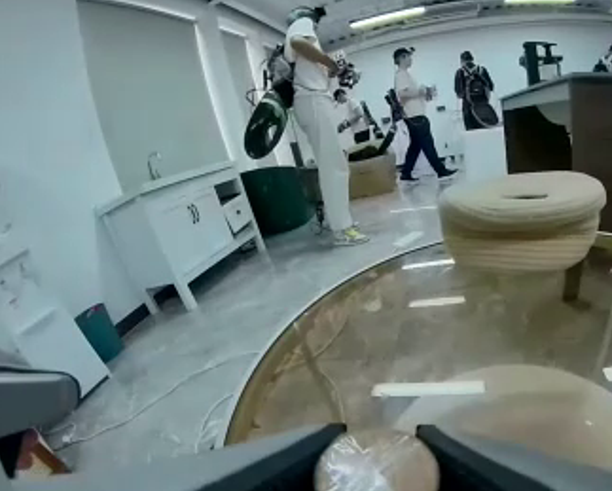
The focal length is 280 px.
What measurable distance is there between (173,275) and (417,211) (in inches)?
74.76

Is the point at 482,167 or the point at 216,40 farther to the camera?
the point at 216,40

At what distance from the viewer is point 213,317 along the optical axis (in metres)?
1.591

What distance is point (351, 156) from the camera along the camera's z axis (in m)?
3.733

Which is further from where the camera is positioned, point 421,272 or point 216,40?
point 216,40

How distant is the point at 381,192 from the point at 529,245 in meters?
3.381

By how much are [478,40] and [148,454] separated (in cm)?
597.8

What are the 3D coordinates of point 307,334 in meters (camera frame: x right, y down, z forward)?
(0.000, 0.116, 0.367)

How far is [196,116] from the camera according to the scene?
9.623 feet

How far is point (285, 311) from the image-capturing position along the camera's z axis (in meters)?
1.363

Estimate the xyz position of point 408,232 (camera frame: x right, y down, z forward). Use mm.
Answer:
(693, -103, 1888)

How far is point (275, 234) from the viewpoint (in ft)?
9.919

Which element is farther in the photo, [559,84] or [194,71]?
[194,71]

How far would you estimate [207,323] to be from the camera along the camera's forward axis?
1.540 meters

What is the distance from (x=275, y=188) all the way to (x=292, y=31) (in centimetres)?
135.7

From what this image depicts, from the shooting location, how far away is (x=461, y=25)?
3765 millimetres

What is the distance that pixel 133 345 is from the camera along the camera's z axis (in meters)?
1.597

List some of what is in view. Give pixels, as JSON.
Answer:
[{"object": "round brown cap", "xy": [374, 482]}]
